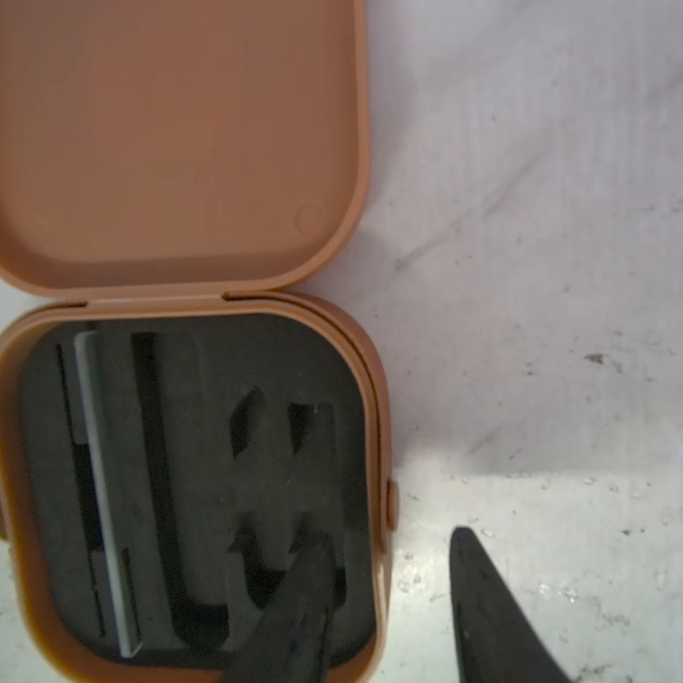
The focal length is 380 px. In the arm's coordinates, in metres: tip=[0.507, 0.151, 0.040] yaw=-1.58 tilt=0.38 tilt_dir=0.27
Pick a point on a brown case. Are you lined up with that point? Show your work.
Brown case: at (160, 148)
Where the gripper would land: (391, 541)
Error right in the picture ~ -0.062 m
Error up in the picture ~ 0.094 m
Picture right, in the arm's axes = (cos(yaw), sin(yaw)) = (cos(-1.58), sin(-1.58)) = (-0.009, -1.000)
Picture up, in the arm's axes = (-sin(yaw), cos(yaw)) = (1.000, -0.009)
Move = error right * picture right + error up * picture up = -0.062 * (-0.009, -1.000) + 0.094 * (1.000, -0.009) = (0.095, 0.061) m
Target = tip + move = (0.507, 0.151) + (0.095, 0.061) = (0.602, 0.212) m
Length of the move = sqrt(0.095**2 + 0.061**2) = 0.113 m
Lined up (within 0.02 m)? 0.113 >= 0.02, so no
